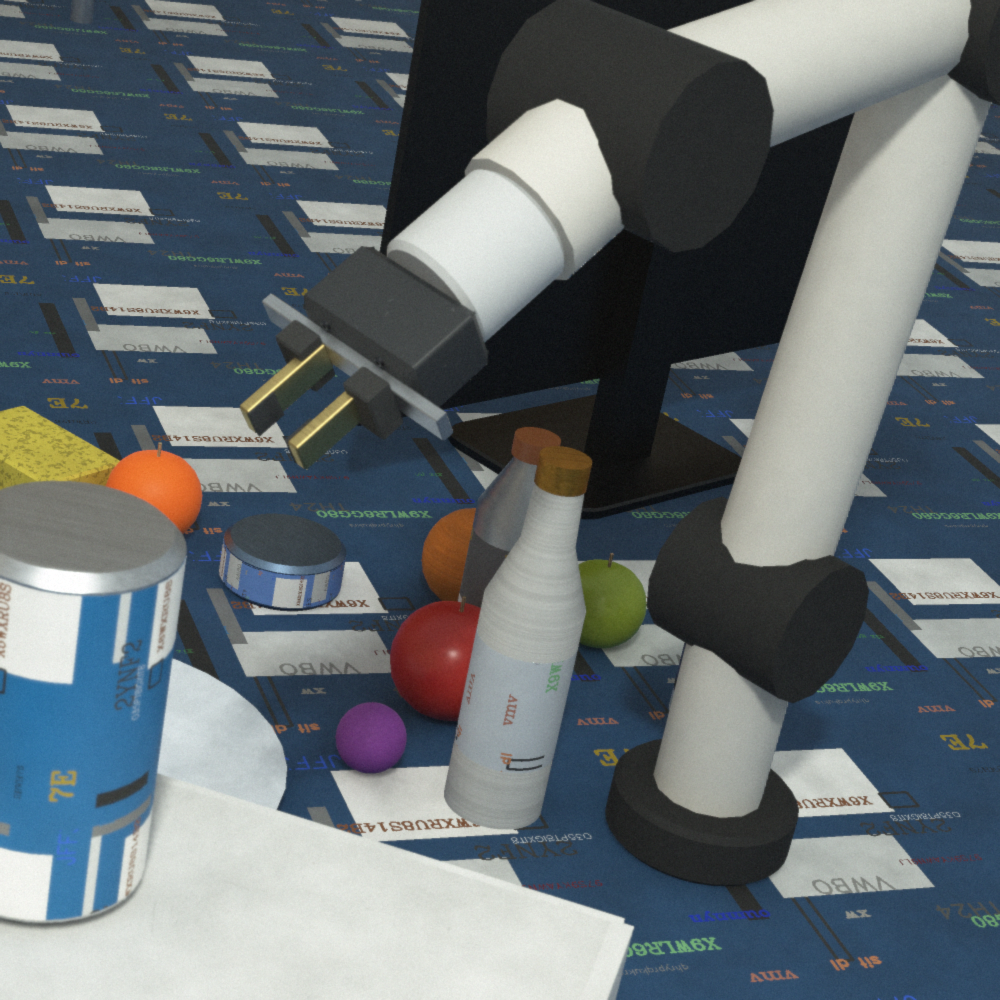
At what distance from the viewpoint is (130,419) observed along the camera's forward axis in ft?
5.613

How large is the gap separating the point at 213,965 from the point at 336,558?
2.742ft

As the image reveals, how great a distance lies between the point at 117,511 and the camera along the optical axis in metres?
0.646

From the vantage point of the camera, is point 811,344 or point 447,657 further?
point 447,657

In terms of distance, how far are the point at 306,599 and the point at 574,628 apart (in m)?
0.291

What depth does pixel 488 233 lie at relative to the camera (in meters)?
0.906

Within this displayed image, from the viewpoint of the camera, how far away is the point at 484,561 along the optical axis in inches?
55.16

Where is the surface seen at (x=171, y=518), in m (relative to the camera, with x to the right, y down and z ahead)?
(-0.227, 0.013, 1.504)

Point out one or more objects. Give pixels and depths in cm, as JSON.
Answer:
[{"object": "ball", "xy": [371, 737], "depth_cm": 129.2}]

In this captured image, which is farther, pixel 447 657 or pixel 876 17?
pixel 447 657

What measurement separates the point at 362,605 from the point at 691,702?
323 millimetres

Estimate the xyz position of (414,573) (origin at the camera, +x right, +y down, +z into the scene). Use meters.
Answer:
(-0.061, 0.053, 1.563)

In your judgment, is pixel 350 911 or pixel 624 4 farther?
pixel 624 4

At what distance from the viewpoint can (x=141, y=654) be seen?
0.628 metres

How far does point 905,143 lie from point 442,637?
0.427 meters

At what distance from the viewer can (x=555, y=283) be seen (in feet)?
5.473

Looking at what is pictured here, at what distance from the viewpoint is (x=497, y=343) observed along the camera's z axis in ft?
5.420

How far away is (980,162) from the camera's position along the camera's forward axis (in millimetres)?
2940
